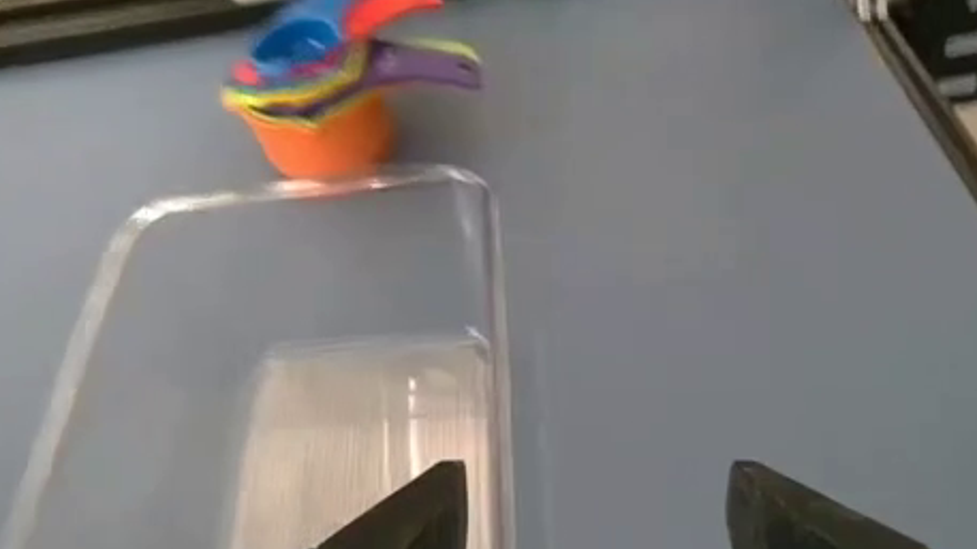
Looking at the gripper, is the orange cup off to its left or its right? Left
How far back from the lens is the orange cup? Approx. 39.4 centimeters
